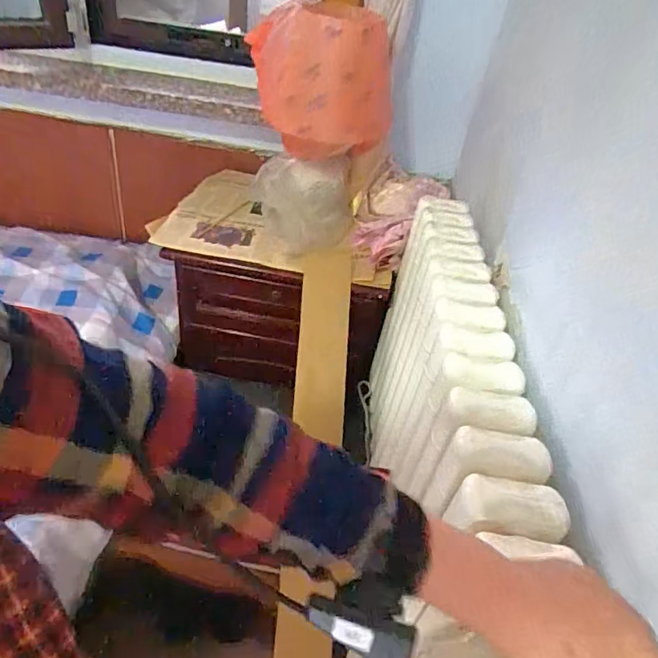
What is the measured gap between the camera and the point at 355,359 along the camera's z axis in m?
1.175

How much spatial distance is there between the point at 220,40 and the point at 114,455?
1359mm

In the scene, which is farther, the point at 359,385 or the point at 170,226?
the point at 359,385

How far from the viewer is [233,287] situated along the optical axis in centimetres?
111.3

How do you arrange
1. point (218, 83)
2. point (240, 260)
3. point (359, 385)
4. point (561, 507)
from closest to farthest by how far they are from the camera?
point (561, 507) → point (240, 260) → point (359, 385) → point (218, 83)

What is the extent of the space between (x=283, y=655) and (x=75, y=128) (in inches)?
57.45

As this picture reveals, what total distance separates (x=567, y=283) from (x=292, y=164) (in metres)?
0.697

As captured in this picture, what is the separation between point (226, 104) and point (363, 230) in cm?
48.4

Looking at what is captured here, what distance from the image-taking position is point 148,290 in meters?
1.375

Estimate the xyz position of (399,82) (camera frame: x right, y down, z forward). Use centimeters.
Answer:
(19.3, -68.1, 144.5)

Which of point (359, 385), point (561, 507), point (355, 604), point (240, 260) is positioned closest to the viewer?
point (355, 604)

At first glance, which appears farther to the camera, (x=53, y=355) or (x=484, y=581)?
(x=484, y=581)

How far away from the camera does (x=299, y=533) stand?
30.7 centimetres

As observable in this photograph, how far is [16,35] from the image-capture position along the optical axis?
109.7 centimetres

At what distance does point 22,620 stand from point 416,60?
153.9cm

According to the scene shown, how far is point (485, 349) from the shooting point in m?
0.652

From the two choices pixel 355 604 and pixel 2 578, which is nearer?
pixel 2 578

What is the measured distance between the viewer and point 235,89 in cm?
130.9

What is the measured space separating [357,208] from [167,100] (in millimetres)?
516

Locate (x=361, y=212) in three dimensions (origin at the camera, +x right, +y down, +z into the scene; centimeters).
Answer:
(7.5, -27.9, 124.1)

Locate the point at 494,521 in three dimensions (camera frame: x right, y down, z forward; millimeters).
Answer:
(144, 167, 449)

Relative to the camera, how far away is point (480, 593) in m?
0.319

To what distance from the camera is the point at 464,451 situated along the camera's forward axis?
20.65 inches
